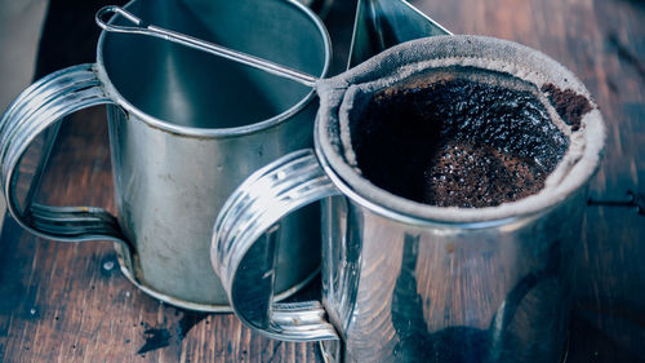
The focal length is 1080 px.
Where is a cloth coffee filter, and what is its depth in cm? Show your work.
Pixel: (481, 63)
Edge pixels: (319, 118), (603, 123)
Apparent span = sqrt((603 - 319)^2 + (123 - 118)^2) = 284 px
True span: about 10.8 cm
Distance = focal length * true span / apparent span = 1080 * 10.8 / 284 = 41.1 cm
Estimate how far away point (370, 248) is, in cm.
40.2
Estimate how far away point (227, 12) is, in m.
0.520
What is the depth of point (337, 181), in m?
0.385
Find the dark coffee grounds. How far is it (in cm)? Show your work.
Pixel: (456, 138)
Edge pixels: (352, 136), (566, 144)
Apparent span = sqrt((566 - 352)^2 + (144 - 136)^2) = 214 px
True span: about 8.8 cm
Distance = focal length * true span / apparent span = 1080 * 8.8 / 214 = 44.4 cm
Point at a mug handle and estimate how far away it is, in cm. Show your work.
Pixel: (261, 251)
Edge pixels: (266, 335), (271, 163)
Apparent span = sqrt((271 - 266)^2 + (335 - 163)^2) = 172 px
True span: about 6.4 cm
Distance = focal length * true span / apparent span = 1080 * 6.4 / 172 = 40.2 cm
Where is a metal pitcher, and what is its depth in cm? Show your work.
Pixel: (412, 242)
Edge pixels: (222, 280), (586, 191)
Apparent span = sqrt((586 - 222)^2 + (280 - 191)^2) = 375 px
True span: about 14.1 cm
Distance = focal length * true span / apparent span = 1080 * 14.1 / 375 = 40.6 cm
